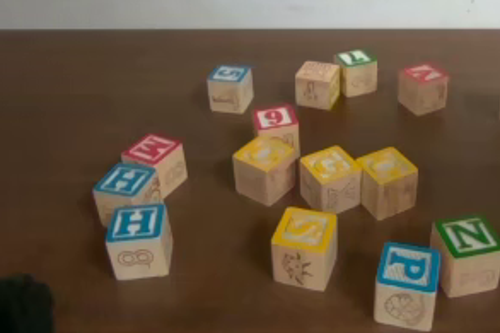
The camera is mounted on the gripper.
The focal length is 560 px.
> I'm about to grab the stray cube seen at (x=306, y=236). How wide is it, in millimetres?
Close to 35mm.
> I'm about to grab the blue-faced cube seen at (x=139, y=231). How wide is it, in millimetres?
Close to 34mm.
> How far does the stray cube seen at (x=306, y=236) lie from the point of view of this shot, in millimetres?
It's 302mm away.
